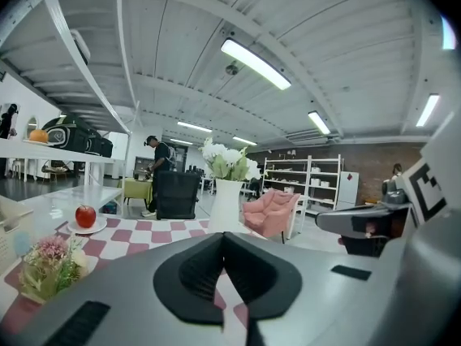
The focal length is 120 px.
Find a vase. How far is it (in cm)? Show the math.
Position in the image: (225, 211)
Opposite edges: (213, 205), (238, 207)
Size in pixels = √((238 - 213)² + (207 - 205)²) = 25 px
Real size ≈ 7.2 cm
Distance = focal length × real size / size in pixels = 120 × 7.2 / 25 = 34.6 cm
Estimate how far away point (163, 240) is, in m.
0.37
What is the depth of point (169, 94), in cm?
272.2
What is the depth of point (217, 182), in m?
0.34
